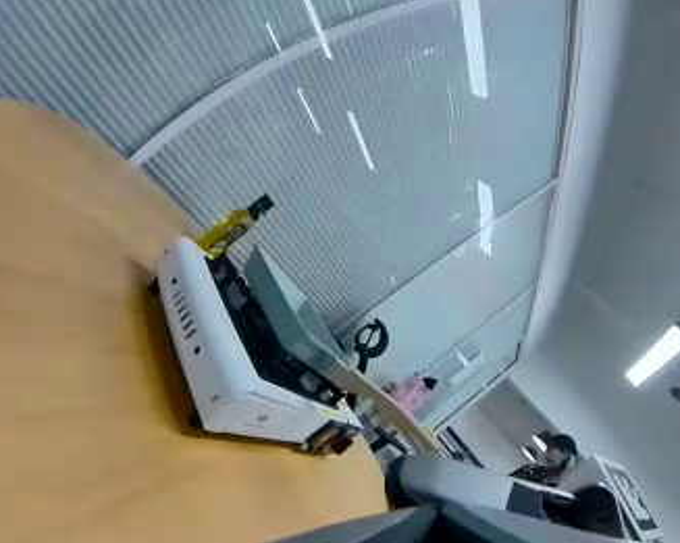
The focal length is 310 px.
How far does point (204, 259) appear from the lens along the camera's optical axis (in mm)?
445

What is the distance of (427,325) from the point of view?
1.952m

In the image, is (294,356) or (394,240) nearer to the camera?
(294,356)

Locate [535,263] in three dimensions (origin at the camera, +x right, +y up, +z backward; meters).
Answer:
(1.471, 0.131, -2.134)

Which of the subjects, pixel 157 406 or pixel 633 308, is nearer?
pixel 157 406

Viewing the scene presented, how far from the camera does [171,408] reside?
0.283 m

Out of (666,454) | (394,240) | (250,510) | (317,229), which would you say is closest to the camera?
(250,510)

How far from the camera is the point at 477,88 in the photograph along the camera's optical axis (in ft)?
3.535

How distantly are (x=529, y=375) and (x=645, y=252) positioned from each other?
2.504m

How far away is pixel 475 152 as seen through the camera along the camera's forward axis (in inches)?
49.83

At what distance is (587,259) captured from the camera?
256.6 centimetres

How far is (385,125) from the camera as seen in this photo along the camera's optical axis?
1057mm

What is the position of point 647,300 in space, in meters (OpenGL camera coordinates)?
(2.878, -0.097, -2.076)

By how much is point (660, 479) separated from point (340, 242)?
191.02 inches

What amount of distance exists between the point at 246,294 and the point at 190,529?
0.985 ft

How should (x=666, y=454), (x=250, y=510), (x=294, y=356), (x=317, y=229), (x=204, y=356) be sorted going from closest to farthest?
(x=250, y=510)
(x=204, y=356)
(x=294, y=356)
(x=317, y=229)
(x=666, y=454)

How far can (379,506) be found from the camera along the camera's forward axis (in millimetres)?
491

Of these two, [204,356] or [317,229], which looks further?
[317,229]

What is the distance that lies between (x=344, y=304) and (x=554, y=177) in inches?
55.11

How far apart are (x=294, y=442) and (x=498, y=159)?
1.430 metres

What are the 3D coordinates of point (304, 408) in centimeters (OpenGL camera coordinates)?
(-4.9, -16.0, -36.2)

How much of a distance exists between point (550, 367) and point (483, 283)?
293.2 cm

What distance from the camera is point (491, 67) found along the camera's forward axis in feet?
3.399
